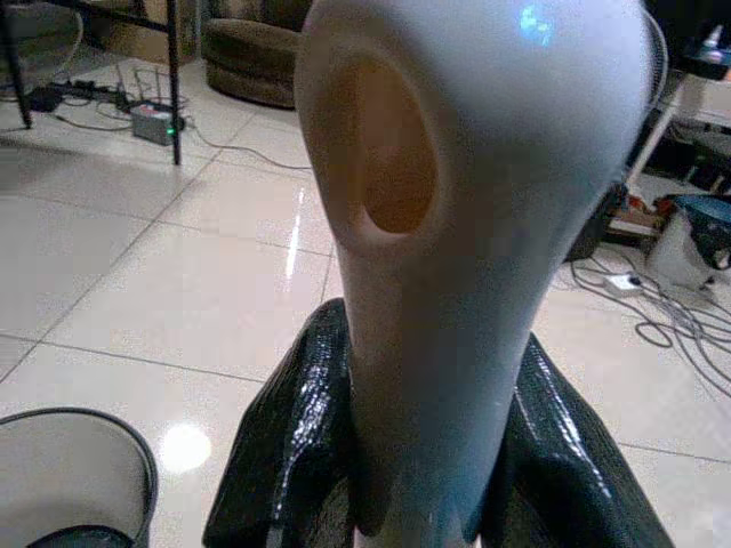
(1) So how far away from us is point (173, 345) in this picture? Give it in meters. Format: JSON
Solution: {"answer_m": 0.885}
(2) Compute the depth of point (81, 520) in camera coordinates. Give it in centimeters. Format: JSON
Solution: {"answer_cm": 59.5}
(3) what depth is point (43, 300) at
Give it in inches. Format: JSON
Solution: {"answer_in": 35.4}
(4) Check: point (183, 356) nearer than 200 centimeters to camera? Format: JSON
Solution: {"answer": true}
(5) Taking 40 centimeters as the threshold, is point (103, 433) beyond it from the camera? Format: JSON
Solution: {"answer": true}
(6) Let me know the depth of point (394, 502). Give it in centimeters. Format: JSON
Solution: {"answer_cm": 6.1}
